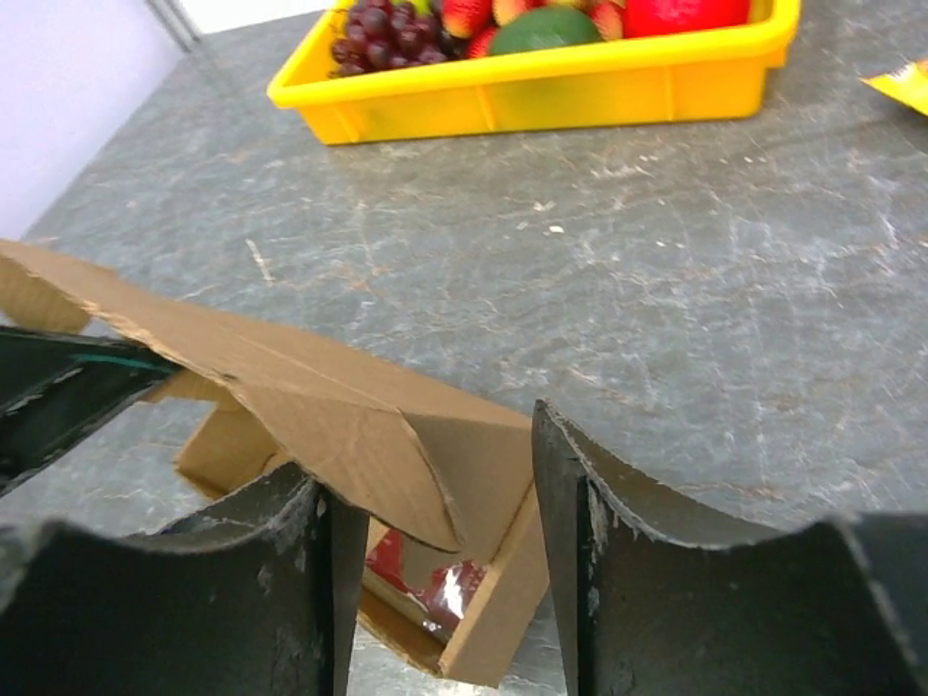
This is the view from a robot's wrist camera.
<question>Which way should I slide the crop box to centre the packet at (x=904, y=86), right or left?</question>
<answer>right</answer>
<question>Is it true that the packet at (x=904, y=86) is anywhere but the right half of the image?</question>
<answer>no</answer>
